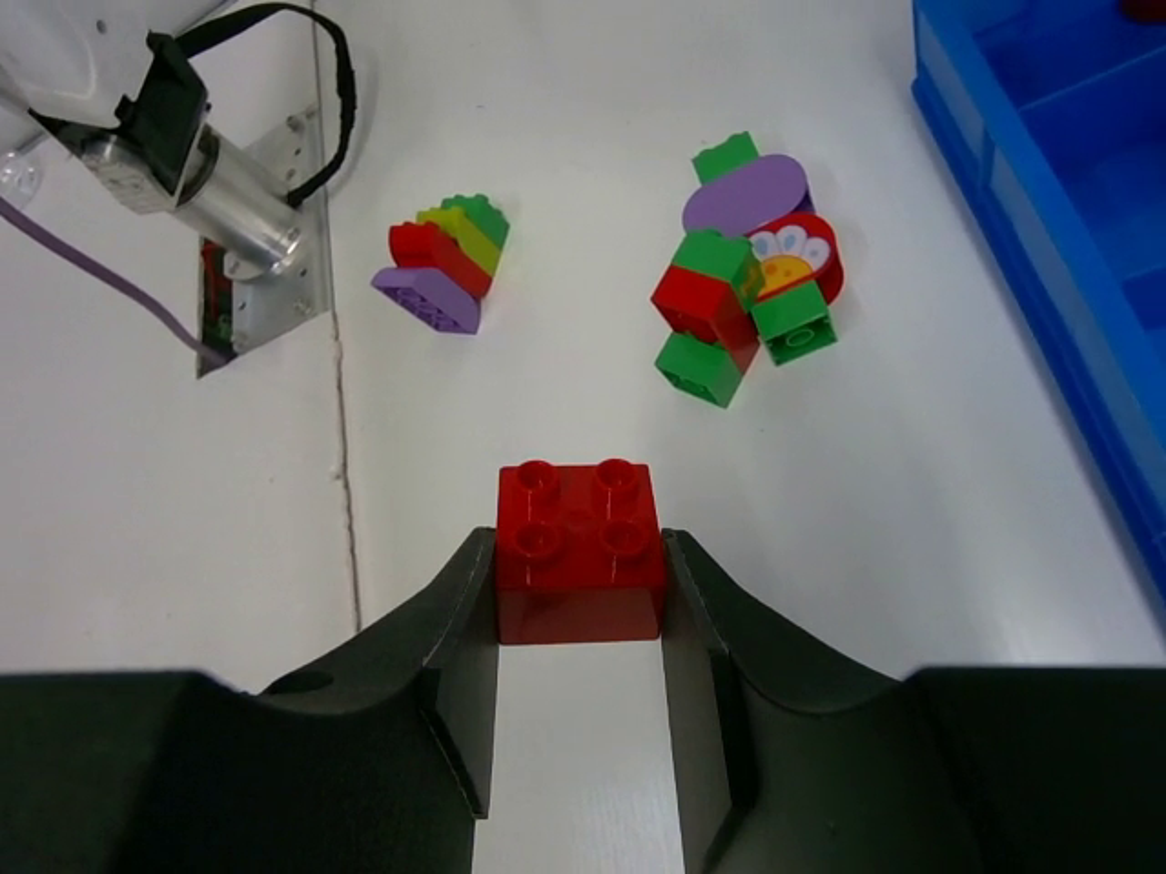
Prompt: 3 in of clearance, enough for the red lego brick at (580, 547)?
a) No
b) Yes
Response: b

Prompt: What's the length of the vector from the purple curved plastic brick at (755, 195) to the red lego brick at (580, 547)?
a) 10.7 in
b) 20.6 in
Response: a

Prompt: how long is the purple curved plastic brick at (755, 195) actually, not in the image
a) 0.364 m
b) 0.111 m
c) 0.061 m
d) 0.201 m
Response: c

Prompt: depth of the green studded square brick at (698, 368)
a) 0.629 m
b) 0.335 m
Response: b

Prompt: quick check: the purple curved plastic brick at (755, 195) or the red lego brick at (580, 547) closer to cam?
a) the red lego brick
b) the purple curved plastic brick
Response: a

